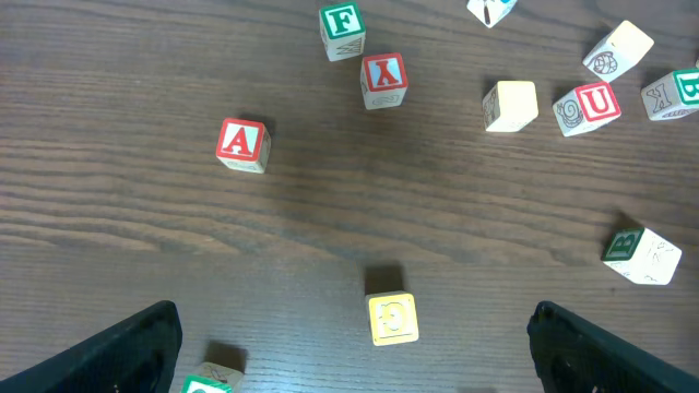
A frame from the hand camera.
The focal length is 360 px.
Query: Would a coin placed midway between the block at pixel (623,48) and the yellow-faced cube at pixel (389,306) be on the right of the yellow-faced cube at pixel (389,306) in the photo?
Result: yes
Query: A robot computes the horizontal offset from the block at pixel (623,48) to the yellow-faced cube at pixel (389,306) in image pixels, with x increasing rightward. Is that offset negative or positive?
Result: negative
